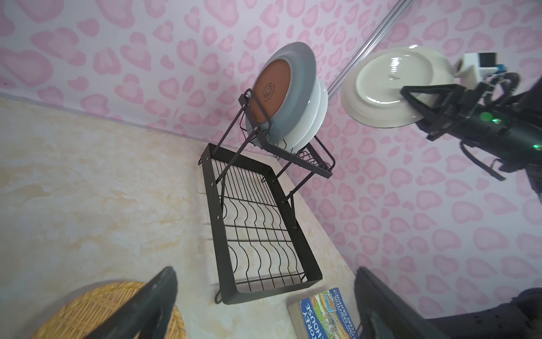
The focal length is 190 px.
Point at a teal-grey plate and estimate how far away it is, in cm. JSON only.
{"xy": [302, 76], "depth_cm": 35.6}
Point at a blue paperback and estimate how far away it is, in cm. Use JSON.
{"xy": [322, 313], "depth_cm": 47.1}
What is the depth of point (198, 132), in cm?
71.4
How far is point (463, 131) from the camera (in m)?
0.32
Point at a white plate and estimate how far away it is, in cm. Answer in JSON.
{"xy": [393, 85], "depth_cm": 38.9}
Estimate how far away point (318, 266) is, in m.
0.52
